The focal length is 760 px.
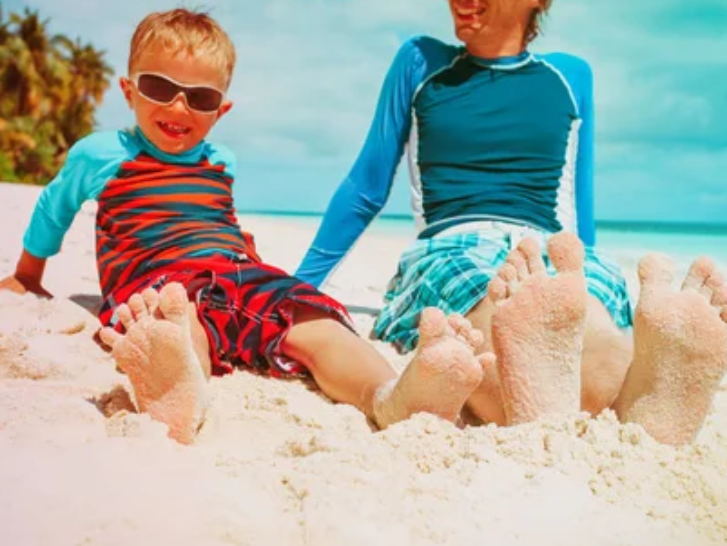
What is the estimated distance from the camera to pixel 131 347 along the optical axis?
147 centimetres

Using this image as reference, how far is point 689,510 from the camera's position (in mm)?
1286

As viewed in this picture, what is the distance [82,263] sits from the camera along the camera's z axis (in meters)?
3.85

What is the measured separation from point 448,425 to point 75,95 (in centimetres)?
2944

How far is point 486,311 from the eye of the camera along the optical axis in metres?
1.97

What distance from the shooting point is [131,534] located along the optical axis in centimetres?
103

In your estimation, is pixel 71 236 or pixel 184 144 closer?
pixel 184 144

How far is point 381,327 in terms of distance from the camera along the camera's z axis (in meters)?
2.56

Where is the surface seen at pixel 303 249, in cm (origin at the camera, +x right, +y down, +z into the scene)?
(-56, -22, 711)

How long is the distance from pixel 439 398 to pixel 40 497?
757 mm

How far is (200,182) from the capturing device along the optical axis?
2.42 m

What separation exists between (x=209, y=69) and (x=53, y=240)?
83 centimetres

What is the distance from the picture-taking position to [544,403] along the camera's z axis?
5.06ft

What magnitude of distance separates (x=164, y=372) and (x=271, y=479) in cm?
33

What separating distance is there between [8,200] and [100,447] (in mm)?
7420

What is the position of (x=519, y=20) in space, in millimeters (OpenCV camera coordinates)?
(509, -824, 2506)

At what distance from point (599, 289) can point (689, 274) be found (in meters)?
0.60

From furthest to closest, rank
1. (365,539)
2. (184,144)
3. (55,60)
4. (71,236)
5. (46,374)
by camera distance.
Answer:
1. (55,60)
2. (71,236)
3. (184,144)
4. (46,374)
5. (365,539)

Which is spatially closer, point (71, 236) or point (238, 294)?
point (238, 294)

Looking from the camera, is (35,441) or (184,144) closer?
(35,441)

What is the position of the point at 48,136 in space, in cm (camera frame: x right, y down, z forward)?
(-1054, -454, 2500)

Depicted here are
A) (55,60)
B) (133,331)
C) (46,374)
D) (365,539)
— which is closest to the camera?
(365,539)

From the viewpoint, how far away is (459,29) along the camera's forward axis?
2507 millimetres
